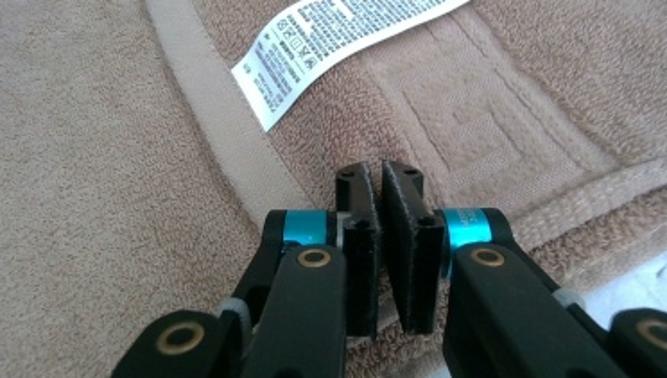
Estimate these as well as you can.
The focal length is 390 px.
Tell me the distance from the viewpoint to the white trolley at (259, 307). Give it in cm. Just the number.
No white trolley visible
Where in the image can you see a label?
(359, 20)
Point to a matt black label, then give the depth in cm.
Can't see any matt black label
